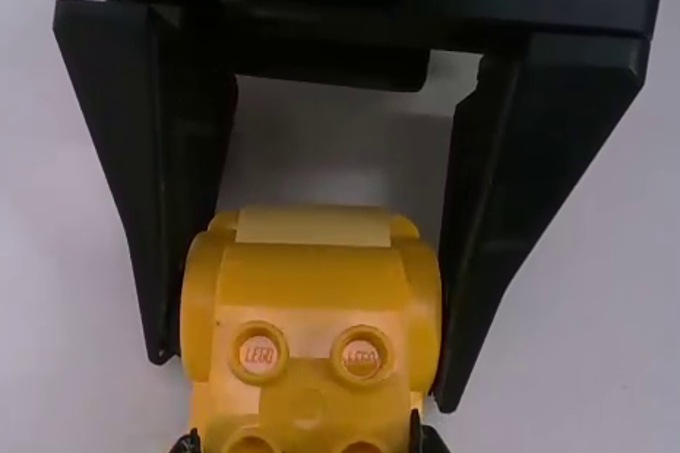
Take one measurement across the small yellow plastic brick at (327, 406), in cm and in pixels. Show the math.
Physical span ≈ 3.7 cm
Edges: (192, 406), (411, 406)
Apparent span = 411 − 192 = 219 px
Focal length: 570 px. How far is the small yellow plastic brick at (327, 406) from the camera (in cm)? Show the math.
Distance from the camera = focal length × physical span / apparent span = 570 × 3.7 / 219 = 9.6 cm
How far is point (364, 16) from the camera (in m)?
0.094
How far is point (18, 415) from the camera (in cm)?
14.5
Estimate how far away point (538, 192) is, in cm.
9.8
